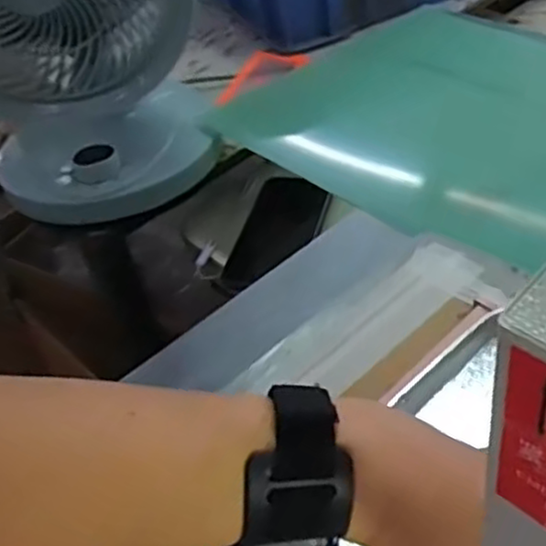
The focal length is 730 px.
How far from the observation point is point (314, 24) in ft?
2.602

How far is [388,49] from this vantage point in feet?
2.333

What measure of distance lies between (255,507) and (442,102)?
1.908 ft

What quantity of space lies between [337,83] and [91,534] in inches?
21.63

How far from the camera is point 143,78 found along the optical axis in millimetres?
583

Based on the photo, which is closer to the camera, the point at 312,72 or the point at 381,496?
the point at 381,496

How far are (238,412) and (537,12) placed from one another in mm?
877

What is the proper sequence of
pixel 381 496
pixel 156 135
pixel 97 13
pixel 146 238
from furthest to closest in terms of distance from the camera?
pixel 146 238
pixel 156 135
pixel 97 13
pixel 381 496

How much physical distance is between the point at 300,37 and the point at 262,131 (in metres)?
0.164

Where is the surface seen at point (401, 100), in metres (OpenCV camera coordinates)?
(0.132, -0.177, 0.733)

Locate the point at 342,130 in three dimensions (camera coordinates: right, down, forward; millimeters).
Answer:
(70, -144, 732)

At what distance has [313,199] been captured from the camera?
0.714 meters

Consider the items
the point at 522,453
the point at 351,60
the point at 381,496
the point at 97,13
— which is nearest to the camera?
the point at 522,453

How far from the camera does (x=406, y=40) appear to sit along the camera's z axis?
2.343ft

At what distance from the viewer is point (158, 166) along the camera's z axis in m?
0.632

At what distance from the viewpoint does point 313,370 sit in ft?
1.411

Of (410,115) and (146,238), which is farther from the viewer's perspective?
(146,238)

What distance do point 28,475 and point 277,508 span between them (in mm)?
77

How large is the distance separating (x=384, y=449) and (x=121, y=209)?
1.342 ft

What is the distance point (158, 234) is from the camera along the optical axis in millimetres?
991

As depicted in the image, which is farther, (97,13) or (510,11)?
(510,11)

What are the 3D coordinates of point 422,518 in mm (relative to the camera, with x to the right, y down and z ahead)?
(53, 87, 259)

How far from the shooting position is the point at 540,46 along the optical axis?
0.712 meters
